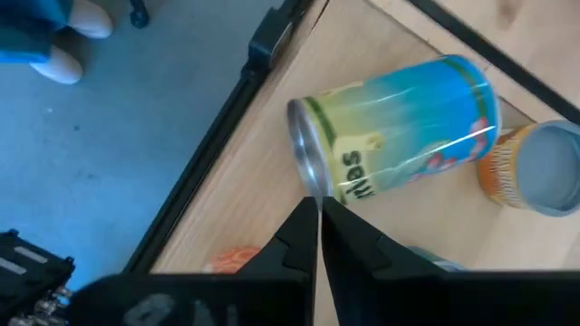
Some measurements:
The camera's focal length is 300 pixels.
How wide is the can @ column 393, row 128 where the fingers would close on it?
0.057 m, roughly.
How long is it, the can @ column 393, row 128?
I'd say 0.114 m.
